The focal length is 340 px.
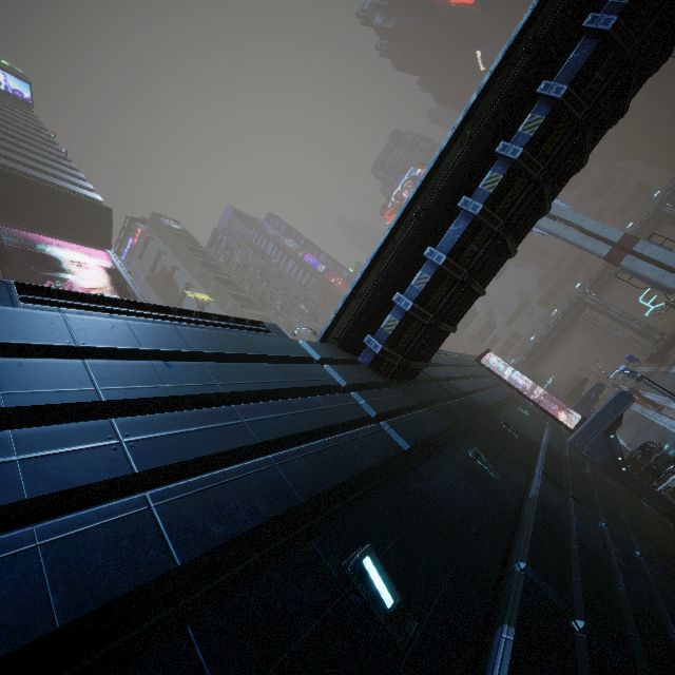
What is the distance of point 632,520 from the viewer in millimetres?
11375

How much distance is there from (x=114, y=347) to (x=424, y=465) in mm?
5769

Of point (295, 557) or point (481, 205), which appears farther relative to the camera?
point (481, 205)

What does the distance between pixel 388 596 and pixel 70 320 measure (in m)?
4.96

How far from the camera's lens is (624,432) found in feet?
102

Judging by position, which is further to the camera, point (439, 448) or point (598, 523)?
point (598, 523)

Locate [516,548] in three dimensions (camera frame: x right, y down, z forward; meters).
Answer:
(3.23, 3.83, 6.11)

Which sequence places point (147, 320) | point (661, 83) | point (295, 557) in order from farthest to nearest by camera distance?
point (661, 83) → point (147, 320) → point (295, 557)

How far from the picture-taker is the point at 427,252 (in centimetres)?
823

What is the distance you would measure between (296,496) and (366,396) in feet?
12.7

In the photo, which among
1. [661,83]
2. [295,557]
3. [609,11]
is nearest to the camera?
[295,557]

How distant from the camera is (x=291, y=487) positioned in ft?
13.0

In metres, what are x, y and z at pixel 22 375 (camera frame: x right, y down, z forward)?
(-3.02, 0.37, 3.24)

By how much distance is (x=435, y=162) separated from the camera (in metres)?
7.89

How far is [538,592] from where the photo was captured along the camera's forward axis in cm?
495

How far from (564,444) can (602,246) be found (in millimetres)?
17082

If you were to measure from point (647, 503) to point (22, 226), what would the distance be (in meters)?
44.3

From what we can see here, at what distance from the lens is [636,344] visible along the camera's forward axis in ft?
168

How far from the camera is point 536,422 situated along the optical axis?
722 inches

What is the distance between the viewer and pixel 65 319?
167 inches

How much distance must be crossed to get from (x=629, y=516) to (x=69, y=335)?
54.0ft

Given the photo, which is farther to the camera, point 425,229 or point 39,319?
point 425,229

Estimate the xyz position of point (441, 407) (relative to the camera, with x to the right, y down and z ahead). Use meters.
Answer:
(3.09, 2.08, 10.02)
